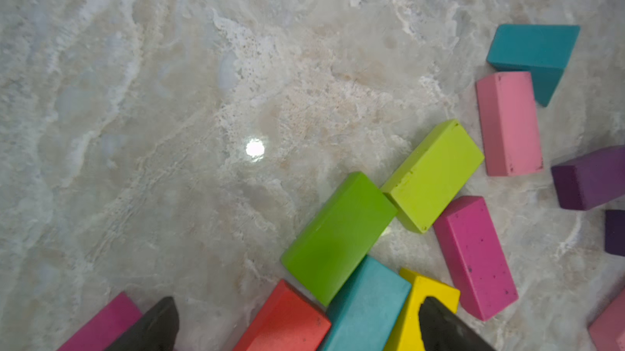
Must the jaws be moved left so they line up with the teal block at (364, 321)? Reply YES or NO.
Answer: NO.
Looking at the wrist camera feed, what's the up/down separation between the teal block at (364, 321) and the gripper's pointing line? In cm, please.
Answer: 4.3 cm down.
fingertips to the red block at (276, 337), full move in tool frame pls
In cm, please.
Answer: 1.1 cm left, 3.9 cm down, 1.3 cm forward.
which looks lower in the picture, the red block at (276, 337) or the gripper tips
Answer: The red block at (276, 337).
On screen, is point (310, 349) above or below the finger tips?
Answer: Below.
